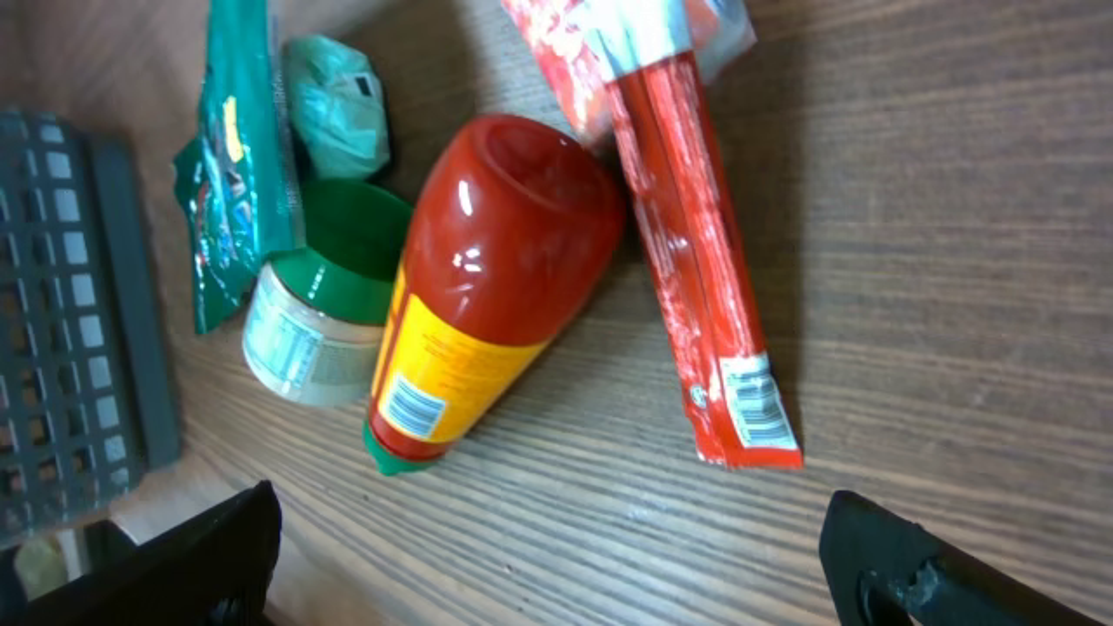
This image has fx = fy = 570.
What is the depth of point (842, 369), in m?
0.156
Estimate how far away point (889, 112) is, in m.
0.140
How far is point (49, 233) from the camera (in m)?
0.459
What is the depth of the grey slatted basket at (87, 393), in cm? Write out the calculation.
Real span ≈ 32.5 cm
Edges: (90, 138), (90, 510)
Span in the image = 510 − 138 = 372 px
Depth = focal length × real span ÷ span in the image = 570 × 32.5 ÷ 372 = 49.8 cm
